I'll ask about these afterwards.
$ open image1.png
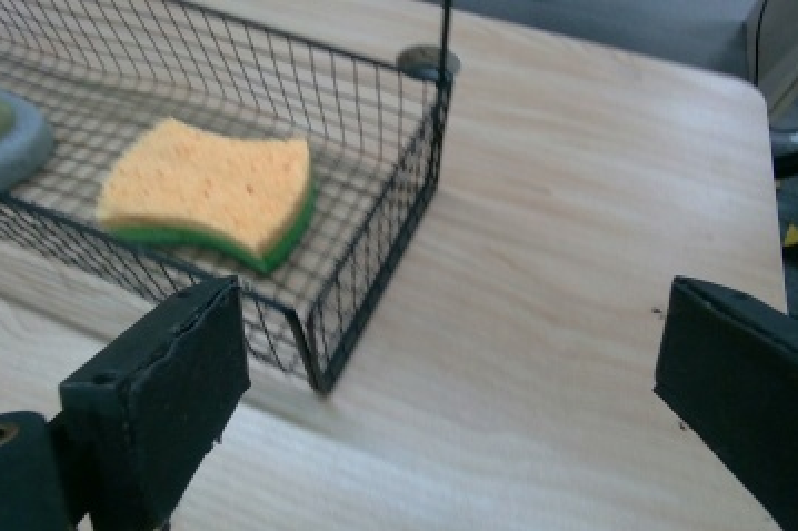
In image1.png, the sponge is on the left.
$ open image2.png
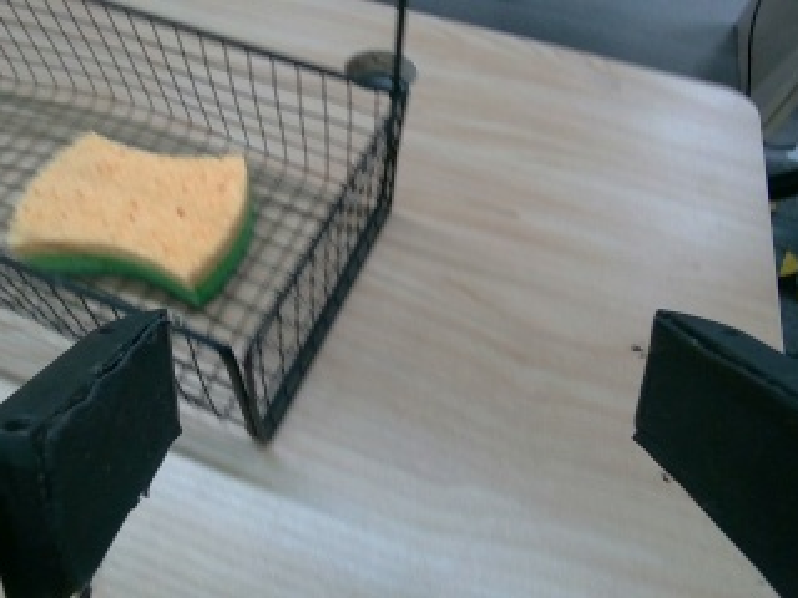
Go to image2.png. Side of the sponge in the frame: left.
